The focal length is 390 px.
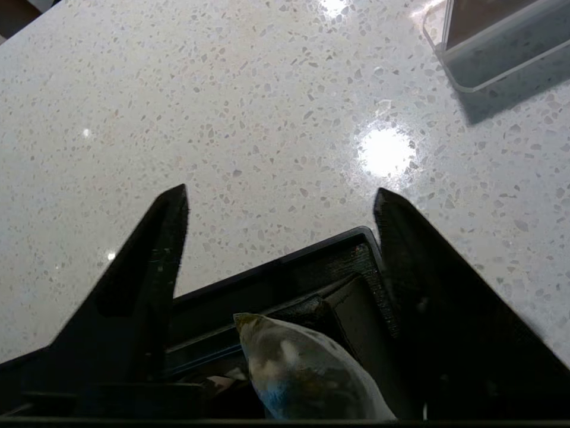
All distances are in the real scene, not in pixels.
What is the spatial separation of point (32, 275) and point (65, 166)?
0.278 ft

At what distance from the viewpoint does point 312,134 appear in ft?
0.687

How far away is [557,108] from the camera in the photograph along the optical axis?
0.180 m

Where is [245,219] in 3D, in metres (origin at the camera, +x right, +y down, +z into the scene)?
(-0.023, 0.003, 0.219)

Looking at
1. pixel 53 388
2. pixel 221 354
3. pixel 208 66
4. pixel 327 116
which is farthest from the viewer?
pixel 208 66

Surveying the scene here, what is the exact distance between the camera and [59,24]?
10.63 inches

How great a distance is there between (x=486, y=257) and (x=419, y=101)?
8.1 centimetres

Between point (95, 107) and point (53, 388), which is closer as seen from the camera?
point (53, 388)

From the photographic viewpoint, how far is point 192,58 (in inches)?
9.22

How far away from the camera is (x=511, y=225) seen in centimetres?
18.2

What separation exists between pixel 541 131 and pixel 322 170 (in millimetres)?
98

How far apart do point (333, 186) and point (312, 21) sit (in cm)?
9.3

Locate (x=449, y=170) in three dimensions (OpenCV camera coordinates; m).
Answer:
(0.078, -0.021, 0.190)

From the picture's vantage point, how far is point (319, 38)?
21.1 cm

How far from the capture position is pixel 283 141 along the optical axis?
21.4 cm

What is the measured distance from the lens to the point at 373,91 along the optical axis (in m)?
0.202

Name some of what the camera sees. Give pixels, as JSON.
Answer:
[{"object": "small clear pouch", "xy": [305, 371]}]

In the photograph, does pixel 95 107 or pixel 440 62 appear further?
pixel 95 107
